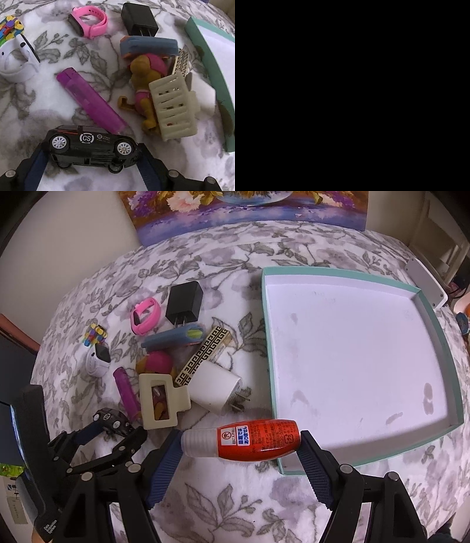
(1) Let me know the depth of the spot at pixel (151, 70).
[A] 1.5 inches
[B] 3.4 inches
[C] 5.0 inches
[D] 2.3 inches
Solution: [C] 5.0 inches
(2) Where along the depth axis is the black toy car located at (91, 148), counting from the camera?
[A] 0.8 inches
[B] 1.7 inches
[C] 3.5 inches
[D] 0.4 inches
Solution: [C] 3.5 inches
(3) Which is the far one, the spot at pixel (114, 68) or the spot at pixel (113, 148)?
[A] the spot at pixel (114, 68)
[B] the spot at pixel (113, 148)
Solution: [A] the spot at pixel (114, 68)
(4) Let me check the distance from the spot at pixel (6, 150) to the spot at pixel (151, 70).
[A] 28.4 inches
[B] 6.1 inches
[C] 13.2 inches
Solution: [B] 6.1 inches
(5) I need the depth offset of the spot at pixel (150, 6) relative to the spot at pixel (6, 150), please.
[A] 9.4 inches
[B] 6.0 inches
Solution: [B] 6.0 inches
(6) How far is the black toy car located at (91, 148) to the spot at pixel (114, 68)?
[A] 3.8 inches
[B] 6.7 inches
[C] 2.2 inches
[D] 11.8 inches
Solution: [A] 3.8 inches
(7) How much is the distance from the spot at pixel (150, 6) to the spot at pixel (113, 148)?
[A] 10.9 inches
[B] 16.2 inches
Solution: [A] 10.9 inches
